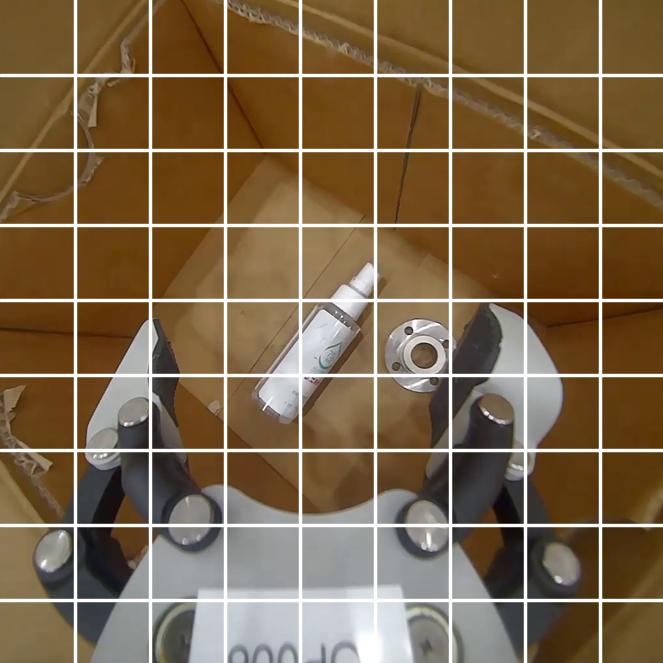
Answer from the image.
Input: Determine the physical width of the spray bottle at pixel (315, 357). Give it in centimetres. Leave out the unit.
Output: 4.0
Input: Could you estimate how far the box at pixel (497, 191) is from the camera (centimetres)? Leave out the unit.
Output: 14.5
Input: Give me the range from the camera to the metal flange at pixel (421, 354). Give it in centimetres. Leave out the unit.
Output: 23.7
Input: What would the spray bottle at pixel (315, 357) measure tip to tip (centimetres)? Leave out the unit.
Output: 13.6
